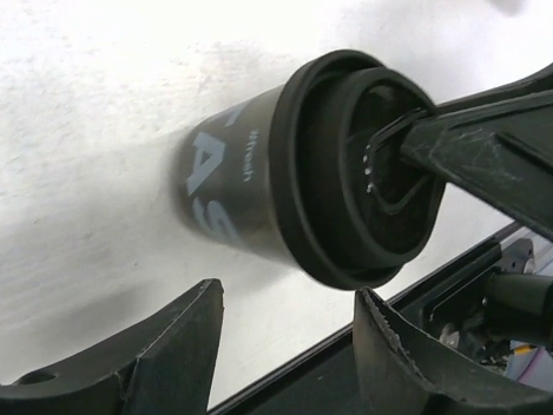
* **point (373, 124) distance to camera:** 6.5 in
* **the cup at pixel (270, 177) distance to camera:** 5.9 in
* **point (271, 297) distance to camera:** 10.6 in
* **point (462, 138) distance to camera:** 6.7 in
* **point (283, 8) distance to camera:** 10.9 in
